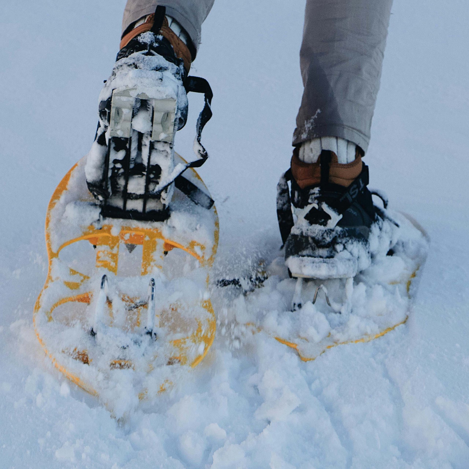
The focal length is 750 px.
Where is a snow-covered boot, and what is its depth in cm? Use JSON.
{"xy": [143, 123], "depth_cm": 93.1}
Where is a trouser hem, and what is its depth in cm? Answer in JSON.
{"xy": [331, 132], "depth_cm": 102.7}
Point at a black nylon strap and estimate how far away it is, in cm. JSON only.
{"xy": [201, 122], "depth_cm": 100.3}
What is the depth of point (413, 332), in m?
0.95
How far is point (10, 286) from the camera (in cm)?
99.4
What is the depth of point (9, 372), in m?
0.84
